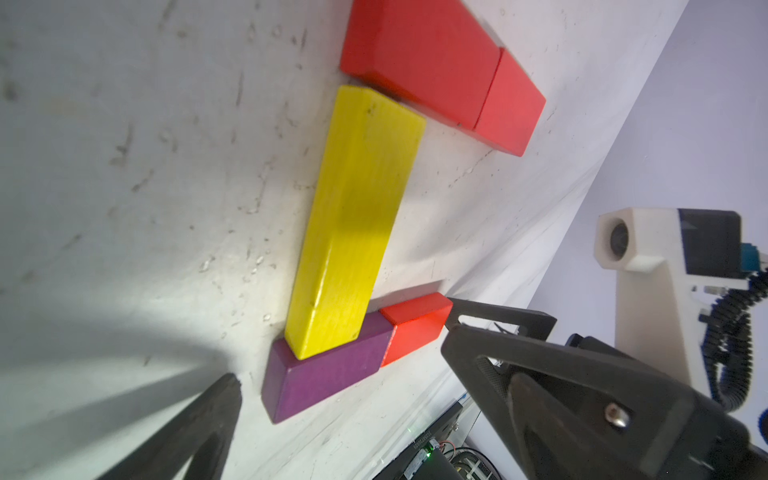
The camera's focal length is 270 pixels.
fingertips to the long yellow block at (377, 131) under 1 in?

no

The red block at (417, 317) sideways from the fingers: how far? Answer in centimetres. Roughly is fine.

2 to the right

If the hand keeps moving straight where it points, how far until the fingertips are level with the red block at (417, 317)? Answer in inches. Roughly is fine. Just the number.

2

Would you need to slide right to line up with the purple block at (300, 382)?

no

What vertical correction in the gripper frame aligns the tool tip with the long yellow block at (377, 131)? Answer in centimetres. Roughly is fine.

8 up

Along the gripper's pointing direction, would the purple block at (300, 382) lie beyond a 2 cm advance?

no

